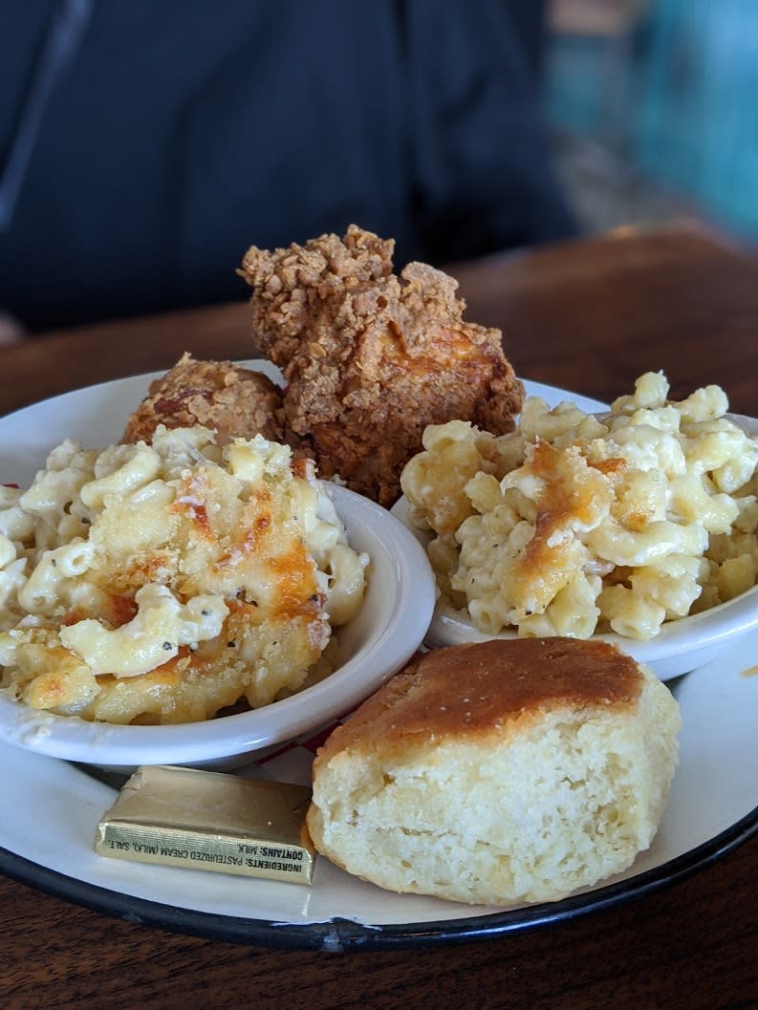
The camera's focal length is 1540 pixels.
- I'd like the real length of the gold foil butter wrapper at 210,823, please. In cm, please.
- Roughly 3.7 cm at its longest.
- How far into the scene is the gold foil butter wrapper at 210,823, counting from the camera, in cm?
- 28.0 cm.
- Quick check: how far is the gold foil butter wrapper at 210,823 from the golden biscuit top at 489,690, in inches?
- Somewhere around 2.2 in.
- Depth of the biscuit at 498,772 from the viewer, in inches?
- Around 10.7 in.
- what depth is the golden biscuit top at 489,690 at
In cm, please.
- It's about 28.5 cm away.
